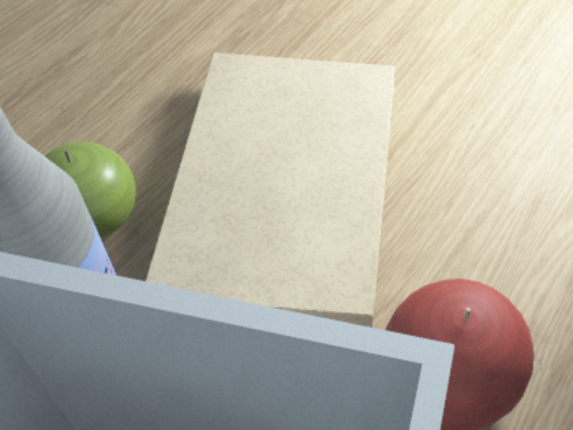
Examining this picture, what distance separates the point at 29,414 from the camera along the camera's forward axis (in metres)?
0.388

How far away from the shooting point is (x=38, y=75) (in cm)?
63.1

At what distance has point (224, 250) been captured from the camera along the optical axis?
1.568 ft

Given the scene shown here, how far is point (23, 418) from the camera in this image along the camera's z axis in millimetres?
384

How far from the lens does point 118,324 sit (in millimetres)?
317

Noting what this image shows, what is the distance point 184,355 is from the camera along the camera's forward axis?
1.064 ft

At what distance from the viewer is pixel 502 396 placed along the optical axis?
1.265 feet

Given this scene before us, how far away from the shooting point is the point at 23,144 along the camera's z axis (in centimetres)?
34.6
